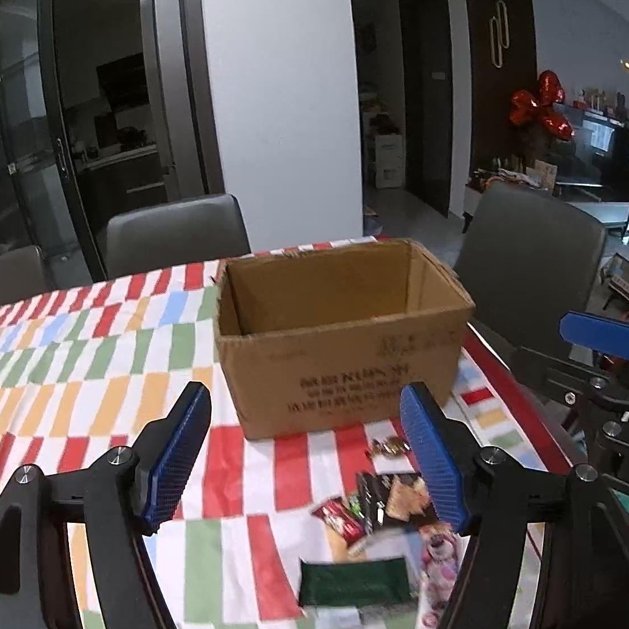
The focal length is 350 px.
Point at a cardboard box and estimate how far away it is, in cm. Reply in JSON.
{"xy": [320, 336], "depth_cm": 27.8}
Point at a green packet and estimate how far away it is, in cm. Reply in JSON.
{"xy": [354, 582], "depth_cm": 20.6}
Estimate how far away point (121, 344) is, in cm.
51.6
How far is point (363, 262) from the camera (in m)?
0.412
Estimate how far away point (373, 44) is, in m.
3.197
